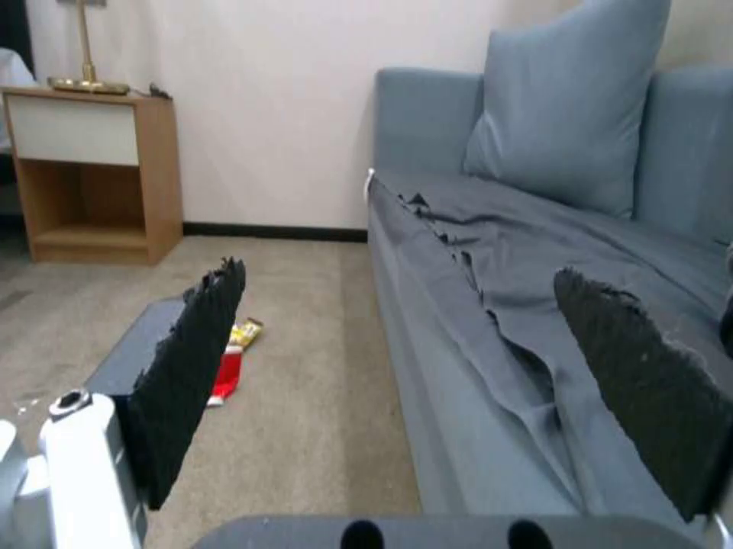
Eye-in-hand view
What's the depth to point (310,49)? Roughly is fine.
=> Around 153cm
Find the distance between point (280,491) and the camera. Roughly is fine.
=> Around 65cm
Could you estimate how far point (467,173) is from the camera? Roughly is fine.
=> Around 147cm
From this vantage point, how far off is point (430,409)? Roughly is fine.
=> Around 47cm
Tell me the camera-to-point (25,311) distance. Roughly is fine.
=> Around 103cm
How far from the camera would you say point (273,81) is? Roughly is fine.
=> Around 155cm
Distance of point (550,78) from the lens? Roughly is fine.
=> Around 110cm
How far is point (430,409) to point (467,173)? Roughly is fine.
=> Around 113cm
